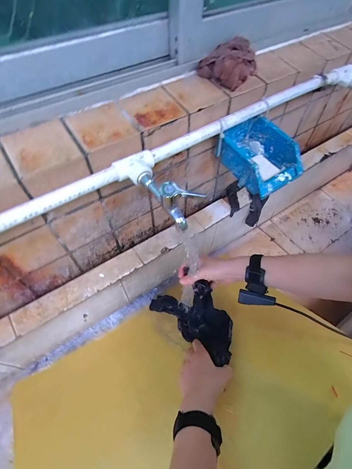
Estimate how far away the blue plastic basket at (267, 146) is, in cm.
54.8
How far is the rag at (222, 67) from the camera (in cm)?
51.4
